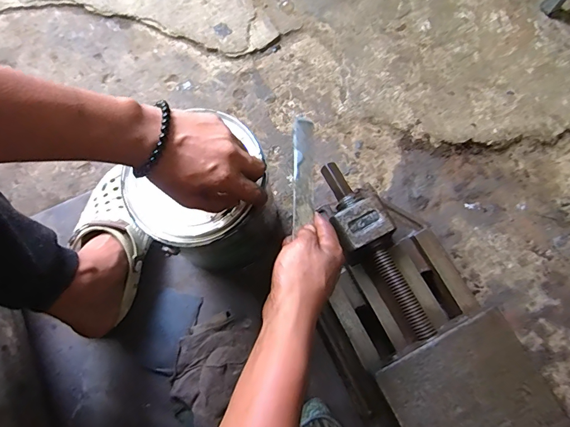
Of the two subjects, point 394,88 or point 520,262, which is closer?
point 520,262

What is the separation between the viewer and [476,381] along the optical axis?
465 millimetres

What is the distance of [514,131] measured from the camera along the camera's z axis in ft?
2.215

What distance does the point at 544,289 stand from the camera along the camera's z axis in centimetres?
62.3

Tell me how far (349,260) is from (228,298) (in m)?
0.197

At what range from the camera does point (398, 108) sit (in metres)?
0.695

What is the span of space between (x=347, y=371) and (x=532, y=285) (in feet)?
1.101

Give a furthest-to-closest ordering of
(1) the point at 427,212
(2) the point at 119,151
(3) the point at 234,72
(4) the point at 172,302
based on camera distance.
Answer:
(3) the point at 234,72 > (1) the point at 427,212 > (4) the point at 172,302 > (2) the point at 119,151

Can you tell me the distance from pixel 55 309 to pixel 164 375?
7.34 inches

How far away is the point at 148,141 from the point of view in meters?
0.323

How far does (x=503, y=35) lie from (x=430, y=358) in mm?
624

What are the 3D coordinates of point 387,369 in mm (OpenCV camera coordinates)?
(124, 188, 466)

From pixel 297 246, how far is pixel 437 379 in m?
0.266

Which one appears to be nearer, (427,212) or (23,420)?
(23,420)

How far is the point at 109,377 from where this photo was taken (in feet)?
1.866

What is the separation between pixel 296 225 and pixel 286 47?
0.476 m

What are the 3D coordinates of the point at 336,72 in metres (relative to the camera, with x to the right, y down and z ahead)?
(0.096, -0.266, 0.726)

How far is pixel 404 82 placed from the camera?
0.708 m

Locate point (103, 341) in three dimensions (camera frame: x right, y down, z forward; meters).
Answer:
(-0.272, 0.192, 0.580)

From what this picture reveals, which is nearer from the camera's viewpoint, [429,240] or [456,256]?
[429,240]

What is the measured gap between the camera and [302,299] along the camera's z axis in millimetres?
320

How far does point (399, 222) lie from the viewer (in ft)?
1.975

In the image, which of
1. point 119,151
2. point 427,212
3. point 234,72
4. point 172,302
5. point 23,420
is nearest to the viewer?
point 119,151
